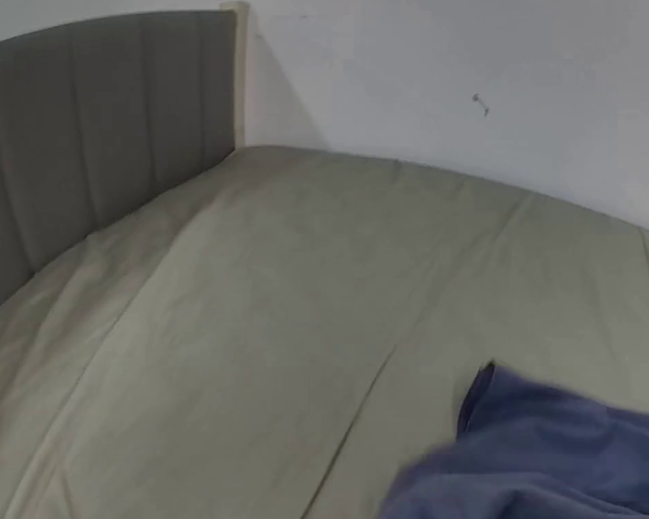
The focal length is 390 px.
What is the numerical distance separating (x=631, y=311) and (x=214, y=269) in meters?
0.545

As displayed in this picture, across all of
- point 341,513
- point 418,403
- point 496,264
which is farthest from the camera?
point 496,264

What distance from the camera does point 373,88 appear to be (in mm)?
893

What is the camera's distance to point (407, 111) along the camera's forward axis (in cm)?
88.7

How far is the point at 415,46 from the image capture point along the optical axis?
2.668 feet

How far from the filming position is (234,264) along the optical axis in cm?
48.3

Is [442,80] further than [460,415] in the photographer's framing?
Yes

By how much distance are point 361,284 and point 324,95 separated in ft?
2.187

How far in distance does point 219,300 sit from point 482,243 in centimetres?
37.3

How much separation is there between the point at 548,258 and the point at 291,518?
1.654ft

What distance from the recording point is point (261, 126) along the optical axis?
1.041m

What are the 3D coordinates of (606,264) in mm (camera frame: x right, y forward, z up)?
(448, 521, 16)

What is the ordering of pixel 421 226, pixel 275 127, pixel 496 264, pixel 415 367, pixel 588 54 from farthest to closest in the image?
pixel 275 127 > pixel 588 54 > pixel 421 226 > pixel 496 264 > pixel 415 367

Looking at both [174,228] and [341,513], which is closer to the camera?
[341,513]

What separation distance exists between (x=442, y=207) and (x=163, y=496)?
1.951 feet

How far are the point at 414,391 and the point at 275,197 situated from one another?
0.465 meters

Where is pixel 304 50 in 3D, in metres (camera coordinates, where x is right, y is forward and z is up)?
(-0.078, 0.908, 0.517)

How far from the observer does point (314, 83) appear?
0.939 meters

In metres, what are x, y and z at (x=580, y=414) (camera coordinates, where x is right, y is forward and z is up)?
(0.193, 0.234, -0.113)

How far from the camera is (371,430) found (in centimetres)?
26.9

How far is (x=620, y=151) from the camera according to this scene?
27.95 inches

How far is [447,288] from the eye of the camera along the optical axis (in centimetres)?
43.6

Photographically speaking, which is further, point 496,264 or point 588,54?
point 588,54
